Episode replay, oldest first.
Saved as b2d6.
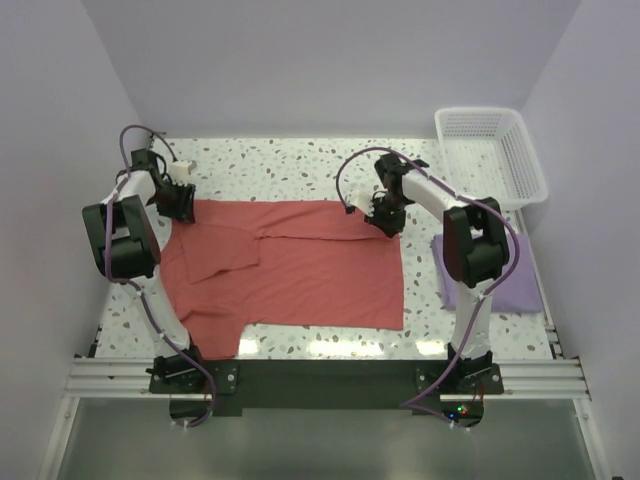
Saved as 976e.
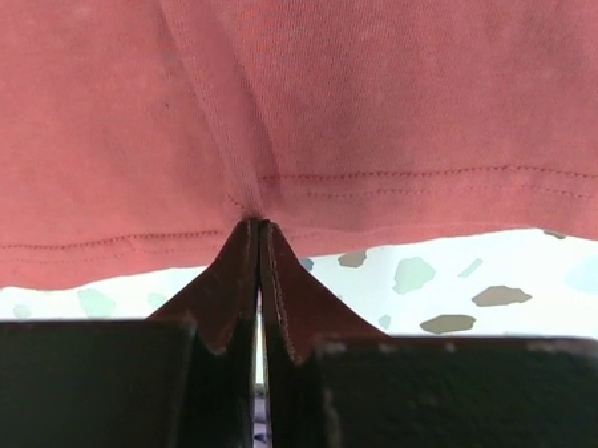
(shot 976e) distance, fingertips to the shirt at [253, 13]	0.06 m
